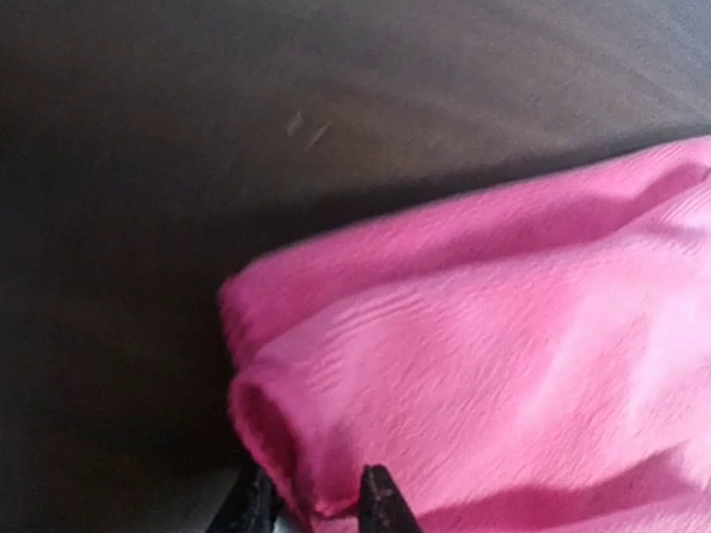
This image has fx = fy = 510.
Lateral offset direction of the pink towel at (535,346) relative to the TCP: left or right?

right

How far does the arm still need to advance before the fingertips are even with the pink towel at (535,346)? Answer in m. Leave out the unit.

0.033

